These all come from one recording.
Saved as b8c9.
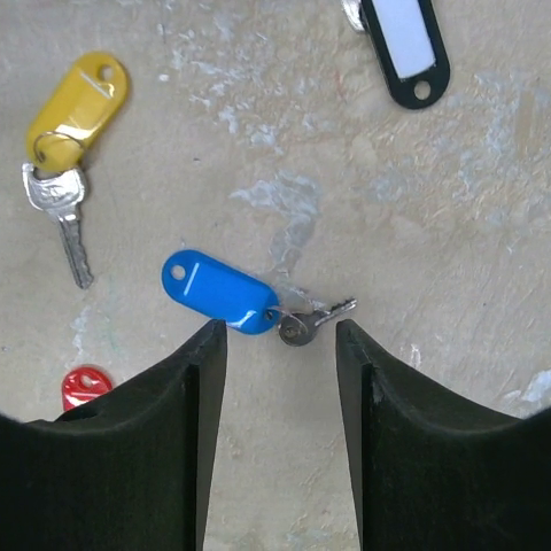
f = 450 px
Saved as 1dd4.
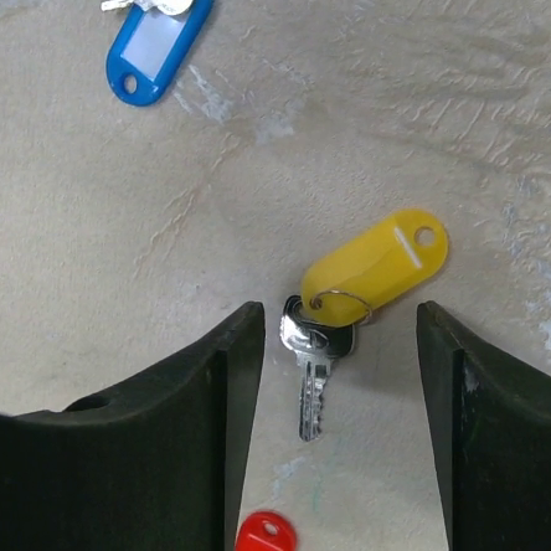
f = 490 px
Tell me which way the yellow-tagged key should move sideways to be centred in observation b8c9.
Right.
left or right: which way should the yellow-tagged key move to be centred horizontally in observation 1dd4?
Left.
